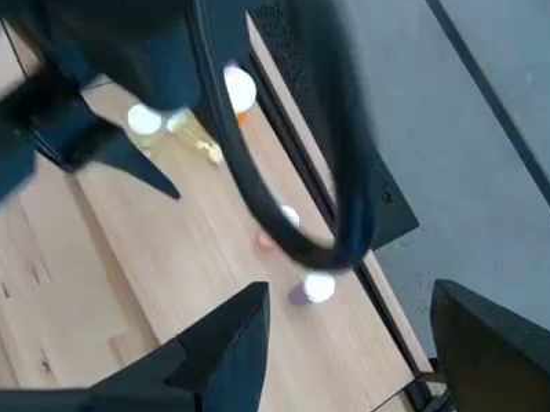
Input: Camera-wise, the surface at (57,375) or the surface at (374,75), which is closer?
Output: The surface at (57,375)
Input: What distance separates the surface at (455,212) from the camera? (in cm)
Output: About 161.2 centimeters
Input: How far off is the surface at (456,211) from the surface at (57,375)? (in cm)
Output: About 150.0 centimeters
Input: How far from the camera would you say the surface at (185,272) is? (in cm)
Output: About 41.4 centimeters
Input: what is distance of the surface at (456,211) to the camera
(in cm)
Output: About 161.7 centimeters
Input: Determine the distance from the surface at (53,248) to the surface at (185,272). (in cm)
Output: About 13.1 centimeters
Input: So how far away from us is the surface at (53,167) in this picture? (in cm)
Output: About 46.4 centimeters
